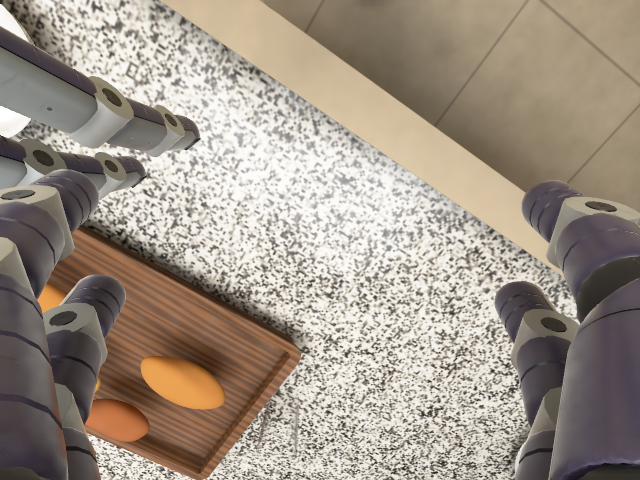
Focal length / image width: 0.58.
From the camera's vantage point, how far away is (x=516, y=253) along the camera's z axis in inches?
24.97

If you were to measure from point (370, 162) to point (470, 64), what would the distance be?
3.571 ft

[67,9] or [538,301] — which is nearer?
[538,301]

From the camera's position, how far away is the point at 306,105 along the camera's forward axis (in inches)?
21.75

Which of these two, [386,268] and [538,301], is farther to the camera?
[386,268]

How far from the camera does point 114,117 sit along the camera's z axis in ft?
0.667

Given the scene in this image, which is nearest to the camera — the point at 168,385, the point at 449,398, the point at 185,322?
the point at 168,385

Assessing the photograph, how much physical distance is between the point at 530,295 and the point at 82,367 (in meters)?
0.212

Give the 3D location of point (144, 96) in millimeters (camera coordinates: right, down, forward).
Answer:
(-256, -209, 552)

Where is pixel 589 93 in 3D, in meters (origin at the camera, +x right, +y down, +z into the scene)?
(1.019, -0.554, 1.431)

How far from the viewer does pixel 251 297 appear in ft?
2.222

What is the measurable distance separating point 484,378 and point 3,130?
35.68 inches

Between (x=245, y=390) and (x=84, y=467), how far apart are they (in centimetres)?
68.1

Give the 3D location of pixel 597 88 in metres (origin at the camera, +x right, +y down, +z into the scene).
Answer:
(1.044, -0.570, 1.424)

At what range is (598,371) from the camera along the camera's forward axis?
7.4cm

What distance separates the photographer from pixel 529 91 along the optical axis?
143.3cm

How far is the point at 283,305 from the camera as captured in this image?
2.239ft

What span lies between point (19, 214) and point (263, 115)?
1.526ft

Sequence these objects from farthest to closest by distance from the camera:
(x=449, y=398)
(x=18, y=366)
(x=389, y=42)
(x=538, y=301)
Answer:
(x=389, y=42), (x=449, y=398), (x=538, y=301), (x=18, y=366)

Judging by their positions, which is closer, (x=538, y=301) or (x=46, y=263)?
(x=46, y=263)

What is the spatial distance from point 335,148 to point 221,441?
630mm

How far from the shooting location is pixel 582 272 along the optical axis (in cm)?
12.1

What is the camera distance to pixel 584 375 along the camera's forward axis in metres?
0.076
